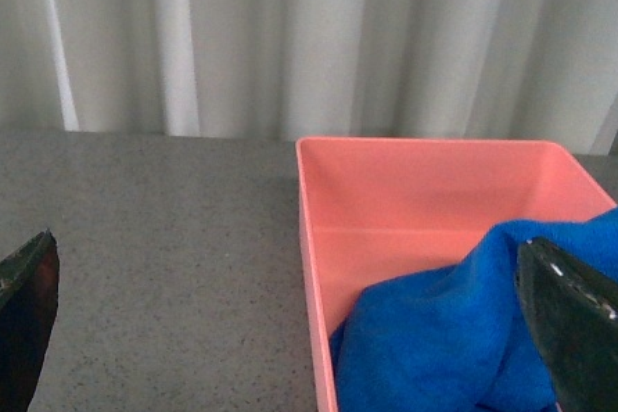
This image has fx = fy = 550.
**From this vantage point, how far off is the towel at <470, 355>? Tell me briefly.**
Roughly 34.9 cm from the viewpoint.

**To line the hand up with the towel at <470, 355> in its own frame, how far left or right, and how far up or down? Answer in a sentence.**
It's 14.3 cm right and 23.1 cm down.

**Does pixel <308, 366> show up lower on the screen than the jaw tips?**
Yes.

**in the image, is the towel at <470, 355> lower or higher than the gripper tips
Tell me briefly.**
The towel at <470, 355> is lower in the image.

